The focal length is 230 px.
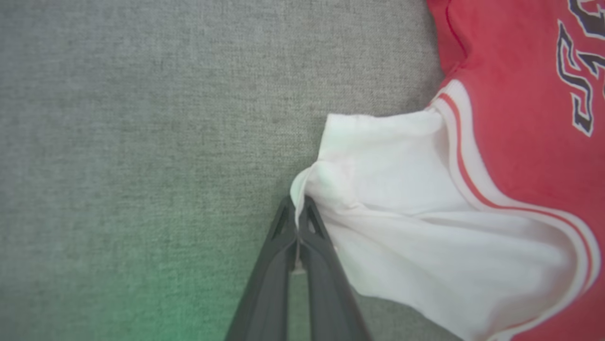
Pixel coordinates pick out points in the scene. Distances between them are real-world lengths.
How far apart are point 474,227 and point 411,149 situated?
49 mm

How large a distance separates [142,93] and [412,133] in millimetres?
118

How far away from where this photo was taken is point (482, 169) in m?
0.109

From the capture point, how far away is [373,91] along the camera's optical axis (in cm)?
10.3

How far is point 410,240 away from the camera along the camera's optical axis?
10.7 cm

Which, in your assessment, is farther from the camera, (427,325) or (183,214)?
(427,325)

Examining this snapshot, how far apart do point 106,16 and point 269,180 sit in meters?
0.097

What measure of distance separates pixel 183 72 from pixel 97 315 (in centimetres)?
10.1

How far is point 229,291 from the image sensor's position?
9.2 cm

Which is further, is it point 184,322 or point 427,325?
point 427,325

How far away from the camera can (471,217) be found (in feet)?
0.370

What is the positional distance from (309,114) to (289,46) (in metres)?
0.031

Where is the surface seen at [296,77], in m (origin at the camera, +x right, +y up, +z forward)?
(-0.003, 0.037, 0.099)

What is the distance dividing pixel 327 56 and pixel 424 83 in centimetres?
4.8

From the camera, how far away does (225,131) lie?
9.4cm

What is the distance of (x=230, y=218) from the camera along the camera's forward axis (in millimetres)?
92

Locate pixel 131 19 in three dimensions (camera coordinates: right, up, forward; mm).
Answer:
(-71, 61, 93)

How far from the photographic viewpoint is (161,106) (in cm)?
9.1

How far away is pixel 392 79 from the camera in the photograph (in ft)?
0.343

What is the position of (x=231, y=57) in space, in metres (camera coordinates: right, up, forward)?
(-0.030, 0.045, 0.096)
